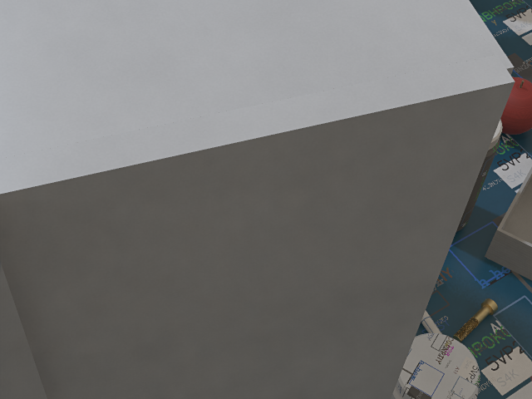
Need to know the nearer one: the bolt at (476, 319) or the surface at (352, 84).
The surface at (352, 84).
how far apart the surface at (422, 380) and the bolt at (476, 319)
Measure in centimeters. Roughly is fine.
Approximately 18 cm.
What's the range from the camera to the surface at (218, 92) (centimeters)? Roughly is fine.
Approximately 31 cm.
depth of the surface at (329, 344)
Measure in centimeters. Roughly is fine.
Approximately 45 cm.
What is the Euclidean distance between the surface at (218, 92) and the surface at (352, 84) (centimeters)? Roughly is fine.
Approximately 5 cm.
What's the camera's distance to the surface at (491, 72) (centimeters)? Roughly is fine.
Approximately 33 cm.
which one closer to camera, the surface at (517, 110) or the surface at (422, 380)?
The surface at (422, 380).
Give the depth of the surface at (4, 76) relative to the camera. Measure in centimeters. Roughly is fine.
Approximately 31 cm.
